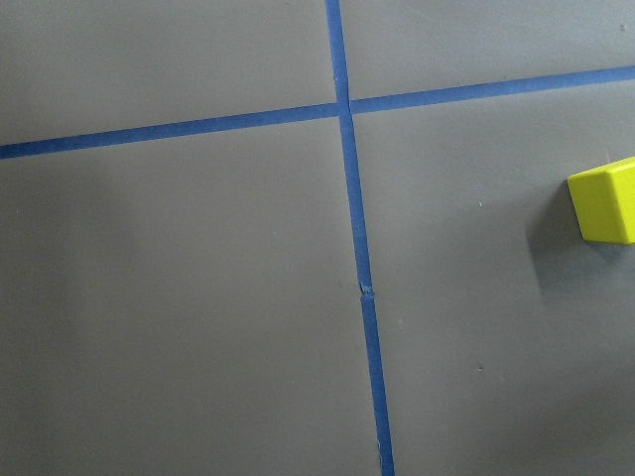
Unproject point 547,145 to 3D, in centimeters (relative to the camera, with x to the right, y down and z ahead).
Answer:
(16.5, -6.9, 33.2)

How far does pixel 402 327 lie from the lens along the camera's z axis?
13.35 inches

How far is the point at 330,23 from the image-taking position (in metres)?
0.328

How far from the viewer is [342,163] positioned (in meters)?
0.333

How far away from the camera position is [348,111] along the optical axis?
0.331 meters

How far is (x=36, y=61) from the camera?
32.9cm

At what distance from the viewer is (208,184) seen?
1.094 feet

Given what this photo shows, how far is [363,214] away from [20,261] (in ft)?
0.830

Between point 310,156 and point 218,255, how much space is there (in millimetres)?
98

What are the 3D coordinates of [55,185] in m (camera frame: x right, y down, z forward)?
(-0.190, -0.040, 0.334)

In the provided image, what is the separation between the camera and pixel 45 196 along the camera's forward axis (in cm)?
33.4

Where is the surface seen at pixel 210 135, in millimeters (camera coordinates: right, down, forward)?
(-77, -76, 332)

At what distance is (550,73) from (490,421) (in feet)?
0.845

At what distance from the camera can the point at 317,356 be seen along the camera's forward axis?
340mm

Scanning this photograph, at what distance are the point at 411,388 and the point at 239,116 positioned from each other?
235mm

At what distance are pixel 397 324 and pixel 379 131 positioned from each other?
141 mm

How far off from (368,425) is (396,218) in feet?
0.508

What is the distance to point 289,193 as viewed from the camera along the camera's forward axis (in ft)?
1.095
